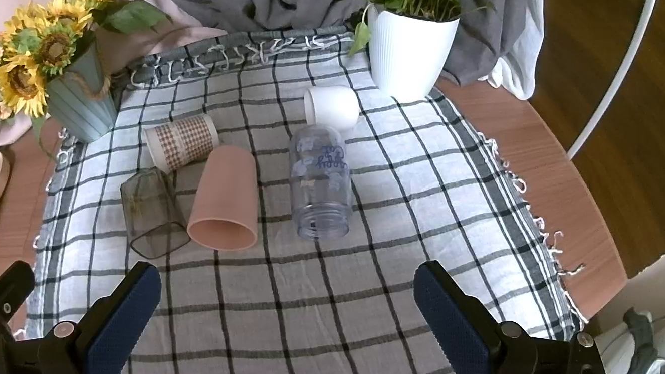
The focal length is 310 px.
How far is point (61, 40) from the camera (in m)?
0.291
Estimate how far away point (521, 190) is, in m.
0.344
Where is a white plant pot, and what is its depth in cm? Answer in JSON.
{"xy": [413, 51], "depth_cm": 38.2}
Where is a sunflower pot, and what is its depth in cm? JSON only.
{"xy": [80, 106], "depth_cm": 41.1}
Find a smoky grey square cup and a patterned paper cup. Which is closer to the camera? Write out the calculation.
Smoky grey square cup: pixel (152, 212), depth ≈ 31.8 cm
Patterned paper cup: pixel (181, 142), depth ≈ 38.1 cm
Compare the depths: 31.8 < 38.1
Closer to the camera: smoky grey square cup
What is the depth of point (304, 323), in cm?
28.7
